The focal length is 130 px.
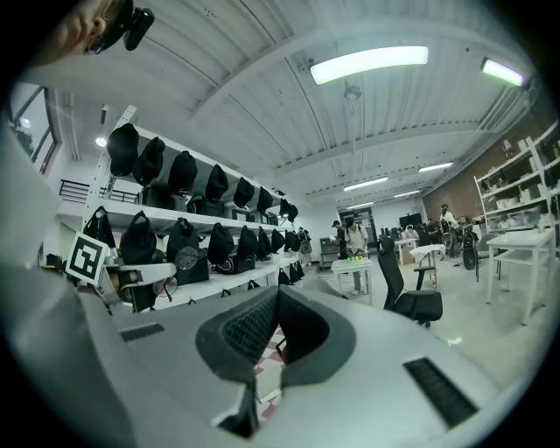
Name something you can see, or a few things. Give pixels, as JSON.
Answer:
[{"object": "glasses", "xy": [185, 259]}]

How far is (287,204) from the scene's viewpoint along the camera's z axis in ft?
5.327

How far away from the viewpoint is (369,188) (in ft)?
13.591

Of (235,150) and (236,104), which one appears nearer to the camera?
(236,104)

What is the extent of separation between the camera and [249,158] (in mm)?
2365

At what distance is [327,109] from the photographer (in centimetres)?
142.3

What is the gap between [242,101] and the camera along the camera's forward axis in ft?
3.982

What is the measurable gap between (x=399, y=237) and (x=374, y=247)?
1066 millimetres

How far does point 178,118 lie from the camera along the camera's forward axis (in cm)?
116.7

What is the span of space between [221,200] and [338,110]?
6.343 feet

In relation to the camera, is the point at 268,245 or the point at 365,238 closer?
the point at 268,245

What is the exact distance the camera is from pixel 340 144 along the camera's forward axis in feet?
7.067

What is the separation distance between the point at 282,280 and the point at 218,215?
2.825 ft

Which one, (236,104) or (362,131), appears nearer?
(236,104)

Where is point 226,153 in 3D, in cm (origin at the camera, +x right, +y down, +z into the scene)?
(-95.4, -121.1, 209.0)

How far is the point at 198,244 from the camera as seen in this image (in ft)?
1.892

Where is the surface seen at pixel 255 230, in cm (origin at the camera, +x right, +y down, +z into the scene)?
(-21.5, 7.9, 116.2)

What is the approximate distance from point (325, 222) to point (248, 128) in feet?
13.205
